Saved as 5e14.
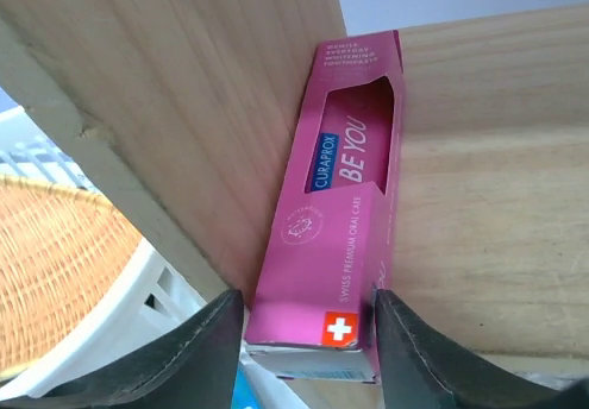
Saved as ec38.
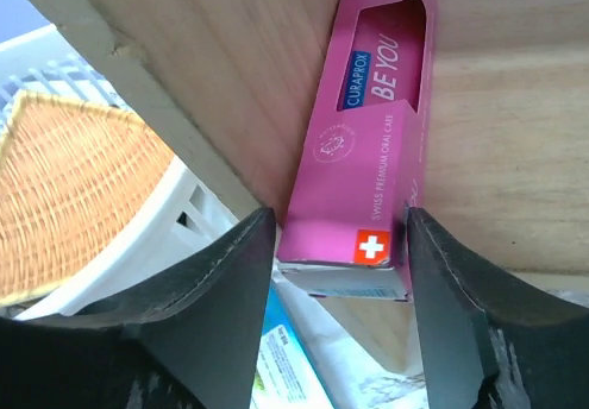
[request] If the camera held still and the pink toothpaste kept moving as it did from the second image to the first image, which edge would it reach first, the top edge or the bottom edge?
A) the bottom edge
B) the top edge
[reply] A
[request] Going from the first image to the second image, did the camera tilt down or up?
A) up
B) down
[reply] B
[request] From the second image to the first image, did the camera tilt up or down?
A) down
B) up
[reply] B
